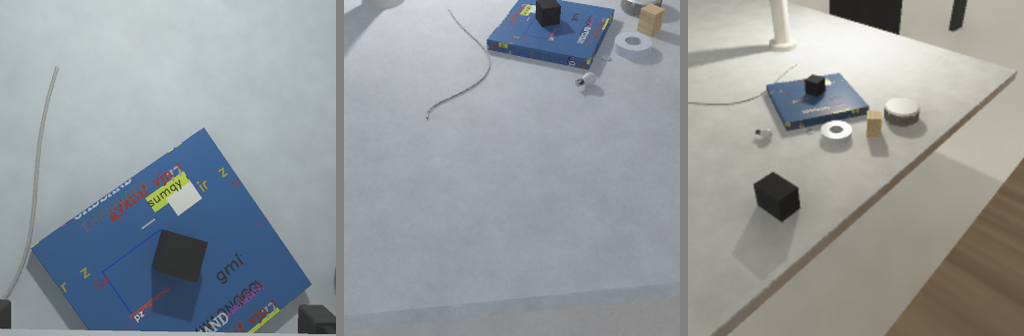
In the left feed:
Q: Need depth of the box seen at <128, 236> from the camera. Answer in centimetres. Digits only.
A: 40.5
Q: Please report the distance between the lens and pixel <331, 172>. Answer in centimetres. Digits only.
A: 47.9
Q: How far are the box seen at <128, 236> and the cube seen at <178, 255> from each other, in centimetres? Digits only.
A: 5.8
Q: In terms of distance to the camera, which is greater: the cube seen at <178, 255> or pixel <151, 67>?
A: pixel <151, 67>
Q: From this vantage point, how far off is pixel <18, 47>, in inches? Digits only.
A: 16.7
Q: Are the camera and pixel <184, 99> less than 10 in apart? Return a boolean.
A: False
